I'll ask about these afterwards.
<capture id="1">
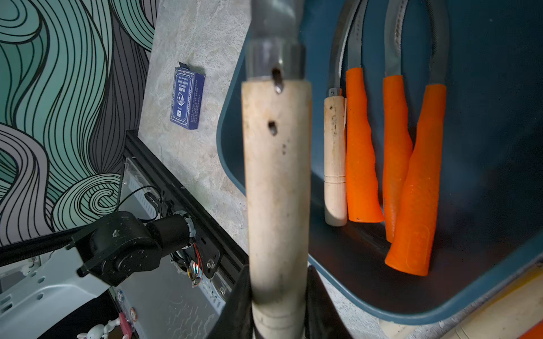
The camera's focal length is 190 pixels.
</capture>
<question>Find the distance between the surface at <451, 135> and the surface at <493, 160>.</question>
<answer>about 3.2 cm</answer>
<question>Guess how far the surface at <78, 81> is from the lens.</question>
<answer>about 38.2 cm</answer>
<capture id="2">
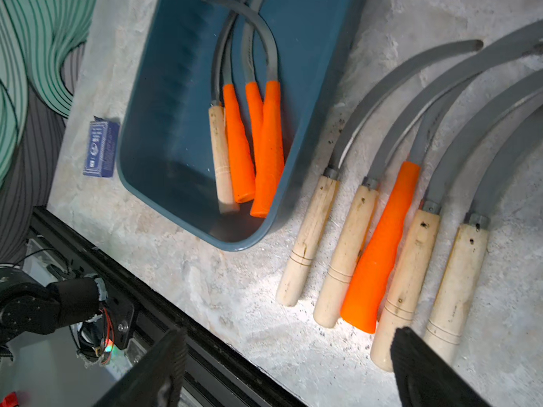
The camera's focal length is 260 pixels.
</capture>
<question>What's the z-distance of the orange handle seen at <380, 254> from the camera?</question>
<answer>about 22.6 cm</answer>
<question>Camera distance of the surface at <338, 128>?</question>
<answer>about 26.5 cm</answer>
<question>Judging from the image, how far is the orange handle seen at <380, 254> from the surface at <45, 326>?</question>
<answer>about 42.7 cm</answer>
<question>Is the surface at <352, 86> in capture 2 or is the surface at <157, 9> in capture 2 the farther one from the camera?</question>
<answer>the surface at <157, 9> in capture 2</answer>
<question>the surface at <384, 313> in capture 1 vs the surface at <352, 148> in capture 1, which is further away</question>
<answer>the surface at <352, 148> in capture 1</answer>
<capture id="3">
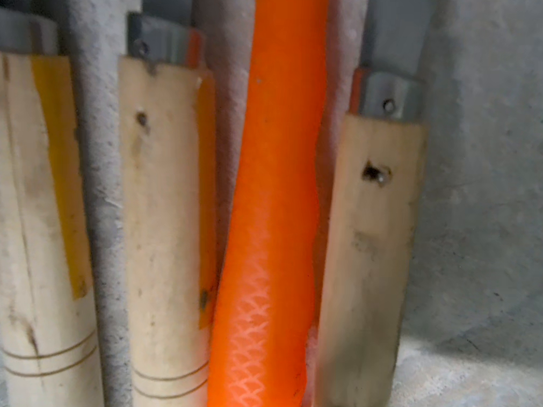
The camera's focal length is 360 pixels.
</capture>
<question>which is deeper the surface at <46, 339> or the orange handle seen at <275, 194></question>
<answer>the surface at <46, 339></answer>
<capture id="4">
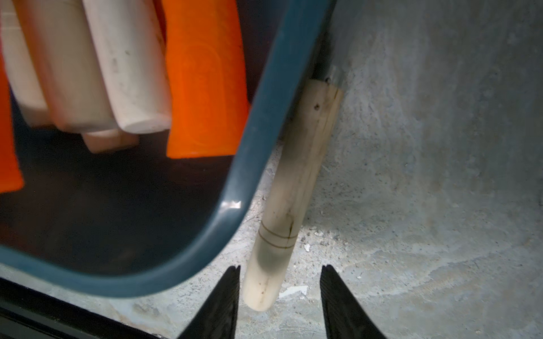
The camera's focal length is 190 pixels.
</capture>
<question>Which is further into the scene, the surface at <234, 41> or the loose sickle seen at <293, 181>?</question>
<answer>the loose sickle seen at <293, 181></answer>
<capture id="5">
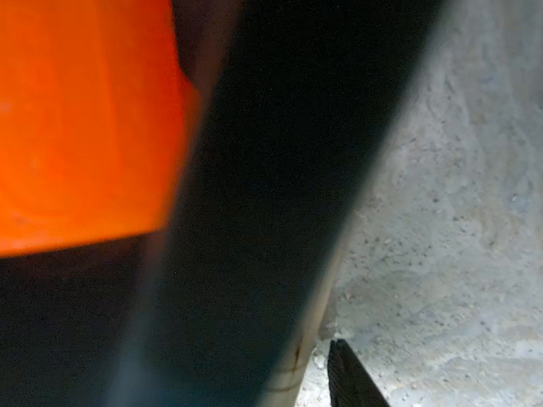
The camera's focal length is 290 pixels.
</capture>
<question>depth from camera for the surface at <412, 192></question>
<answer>about 8.9 cm</answer>
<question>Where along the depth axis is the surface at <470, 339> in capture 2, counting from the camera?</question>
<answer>about 20.4 cm</answer>
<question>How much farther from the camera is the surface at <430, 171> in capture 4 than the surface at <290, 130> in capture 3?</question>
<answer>2.6 cm</answer>
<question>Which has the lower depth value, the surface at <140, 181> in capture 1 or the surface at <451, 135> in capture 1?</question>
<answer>the surface at <451, 135> in capture 1</answer>
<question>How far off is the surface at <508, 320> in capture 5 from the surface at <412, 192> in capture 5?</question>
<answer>about 5.7 cm</answer>
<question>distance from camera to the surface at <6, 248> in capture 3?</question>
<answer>about 11.0 cm</answer>
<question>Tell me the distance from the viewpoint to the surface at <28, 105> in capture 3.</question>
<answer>about 10.2 cm</answer>
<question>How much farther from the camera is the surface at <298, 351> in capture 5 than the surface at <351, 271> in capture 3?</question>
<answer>2.2 cm</answer>
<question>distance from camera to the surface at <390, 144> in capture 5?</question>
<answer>about 8.4 cm</answer>
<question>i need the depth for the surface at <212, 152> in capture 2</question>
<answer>about 35.4 cm</answer>
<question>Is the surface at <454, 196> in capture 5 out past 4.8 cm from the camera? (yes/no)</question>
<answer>yes</answer>
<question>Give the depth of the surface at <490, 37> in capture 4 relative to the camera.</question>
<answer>about 9.7 cm</answer>
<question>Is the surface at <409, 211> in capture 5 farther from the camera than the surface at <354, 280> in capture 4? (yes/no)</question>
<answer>no</answer>
